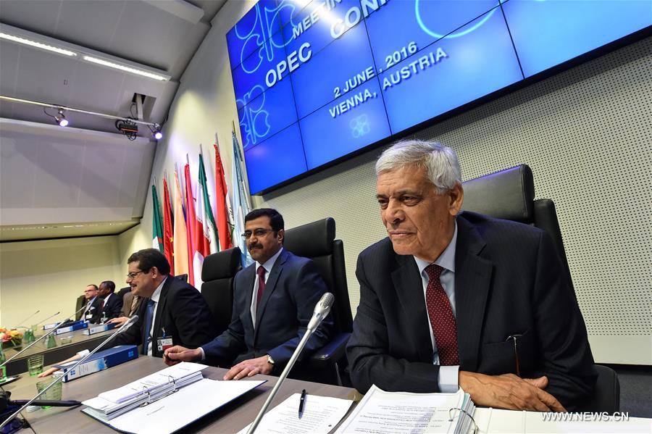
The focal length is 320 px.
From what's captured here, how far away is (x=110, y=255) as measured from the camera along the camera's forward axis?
9477 mm

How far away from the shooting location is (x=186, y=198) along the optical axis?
5547 millimetres

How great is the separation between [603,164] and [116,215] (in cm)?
842

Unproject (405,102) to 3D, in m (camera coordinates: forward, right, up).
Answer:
(2.66, 0.66, 0.95)

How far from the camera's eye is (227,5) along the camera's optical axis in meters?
5.02

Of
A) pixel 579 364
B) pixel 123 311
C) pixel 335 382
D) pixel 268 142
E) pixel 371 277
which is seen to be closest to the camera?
pixel 579 364

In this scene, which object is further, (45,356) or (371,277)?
(45,356)

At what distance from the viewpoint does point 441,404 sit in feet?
2.20

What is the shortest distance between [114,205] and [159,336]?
631 centimetres

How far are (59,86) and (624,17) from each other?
7278 mm

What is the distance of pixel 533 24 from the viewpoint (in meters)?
2.07

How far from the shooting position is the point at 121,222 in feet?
25.1

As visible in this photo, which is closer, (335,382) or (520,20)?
(335,382)

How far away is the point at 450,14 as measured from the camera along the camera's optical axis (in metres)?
2.42

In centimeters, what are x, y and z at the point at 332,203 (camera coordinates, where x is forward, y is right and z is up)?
(333, 6, 14)

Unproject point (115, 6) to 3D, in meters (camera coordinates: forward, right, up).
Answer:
(4.82, -3.18, 3.19)

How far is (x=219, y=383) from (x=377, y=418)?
629 mm

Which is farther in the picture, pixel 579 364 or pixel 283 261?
pixel 283 261

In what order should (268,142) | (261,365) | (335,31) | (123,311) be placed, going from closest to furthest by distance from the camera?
(261,365) < (335,31) < (268,142) < (123,311)

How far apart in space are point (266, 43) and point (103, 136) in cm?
443

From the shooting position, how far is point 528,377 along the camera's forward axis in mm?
890

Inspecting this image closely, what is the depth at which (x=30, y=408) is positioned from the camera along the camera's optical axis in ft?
3.93

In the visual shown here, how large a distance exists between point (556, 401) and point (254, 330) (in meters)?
1.54
